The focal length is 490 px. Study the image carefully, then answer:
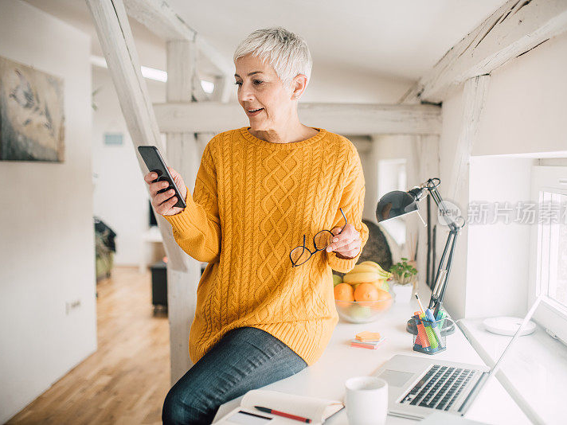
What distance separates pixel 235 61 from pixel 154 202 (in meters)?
0.45

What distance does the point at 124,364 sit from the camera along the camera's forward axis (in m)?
3.24

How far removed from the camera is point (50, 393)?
2.87m

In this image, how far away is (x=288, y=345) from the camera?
134 centimetres

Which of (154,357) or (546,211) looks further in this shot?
(154,357)

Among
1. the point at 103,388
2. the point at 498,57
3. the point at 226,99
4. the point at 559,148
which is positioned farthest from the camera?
the point at 226,99

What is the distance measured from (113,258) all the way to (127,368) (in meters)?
3.56

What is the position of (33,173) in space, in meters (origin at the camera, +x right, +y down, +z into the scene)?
(-1.41, -0.22, 2.80)

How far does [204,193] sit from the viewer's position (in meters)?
1.48

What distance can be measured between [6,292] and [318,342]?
1.91 meters

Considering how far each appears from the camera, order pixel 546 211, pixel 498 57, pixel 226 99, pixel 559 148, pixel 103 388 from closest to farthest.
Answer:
pixel 559 148 < pixel 498 57 < pixel 546 211 < pixel 103 388 < pixel 226 99

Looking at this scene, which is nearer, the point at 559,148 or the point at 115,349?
the point at 559,148

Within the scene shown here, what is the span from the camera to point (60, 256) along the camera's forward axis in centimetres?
309

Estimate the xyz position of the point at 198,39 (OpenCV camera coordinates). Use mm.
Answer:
(-444, -908, 2574)

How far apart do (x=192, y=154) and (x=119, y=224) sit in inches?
191

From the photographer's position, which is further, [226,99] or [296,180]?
[226,99]

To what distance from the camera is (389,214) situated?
55.8 inches

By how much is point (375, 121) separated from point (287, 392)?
4.82 feet

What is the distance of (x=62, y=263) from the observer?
3.11 metres

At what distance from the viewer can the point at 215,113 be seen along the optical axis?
7.63ft

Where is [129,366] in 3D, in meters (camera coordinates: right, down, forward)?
(-1.00, 1.00, 3.21)

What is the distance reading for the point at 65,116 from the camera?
124 inches

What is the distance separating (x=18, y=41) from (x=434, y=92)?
2166 millimetres
